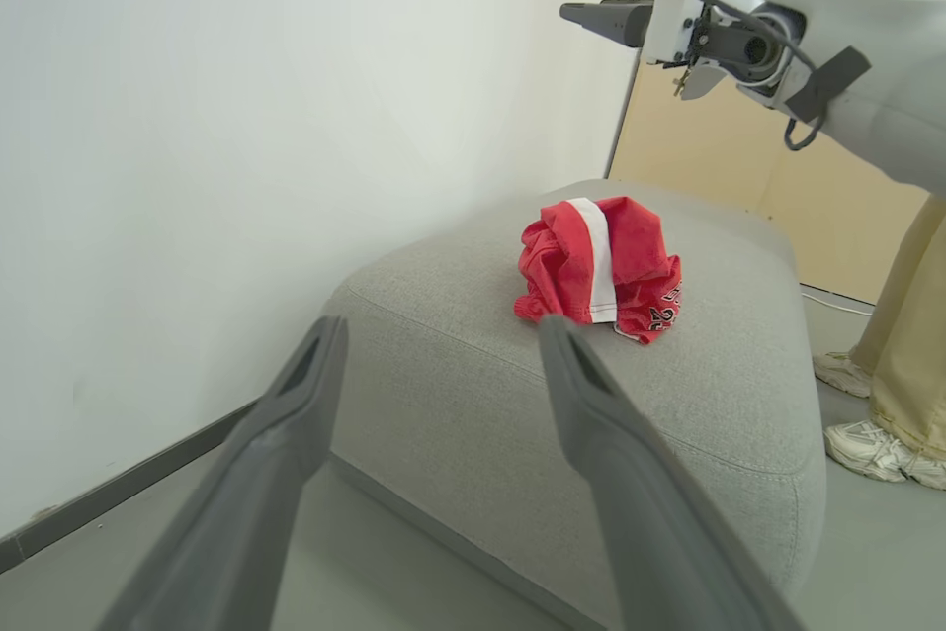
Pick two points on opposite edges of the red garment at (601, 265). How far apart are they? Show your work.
True size ≈ 12.5 cm
Opposite edges: (590, 322), (616, 196)
Apparent size = sqrt((616 - 590)^2 + (322 - 196)^2) = 129 px
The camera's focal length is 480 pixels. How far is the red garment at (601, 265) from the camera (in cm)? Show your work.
Distance from the camera = focal length * true size / apparent size = 480 * 12.5 / 129 = 46.5 cm
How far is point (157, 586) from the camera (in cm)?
5.4
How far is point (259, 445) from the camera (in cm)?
7.3
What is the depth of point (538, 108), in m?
1.273
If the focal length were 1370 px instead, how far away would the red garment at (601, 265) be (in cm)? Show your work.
Distance from the camera = focal length * true size / apparent size = 1370 * 12.5 / 129 = 132.8 cm
